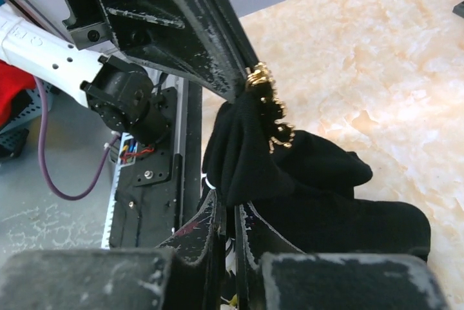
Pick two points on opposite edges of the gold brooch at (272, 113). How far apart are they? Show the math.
Real size ≈ 3.3 cm
Endpoints: (254, 67), (285, 147)
Size in pixels = √((285 − 254)² + (147 − 67)²) = 86 px
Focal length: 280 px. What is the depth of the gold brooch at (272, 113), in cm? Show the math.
Distance = focal length × real size ÷ size in pixels = 280 × 3.3 ÷ 86 = 10.7 cm
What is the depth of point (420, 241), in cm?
27.2
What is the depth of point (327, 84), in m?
0.424
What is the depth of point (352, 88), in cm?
40.5
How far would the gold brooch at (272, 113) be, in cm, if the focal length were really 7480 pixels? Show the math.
Distance = focal length × real size ÷ size in pixels = 7480 × 3.3 ÷ 86 = 287.0 cm
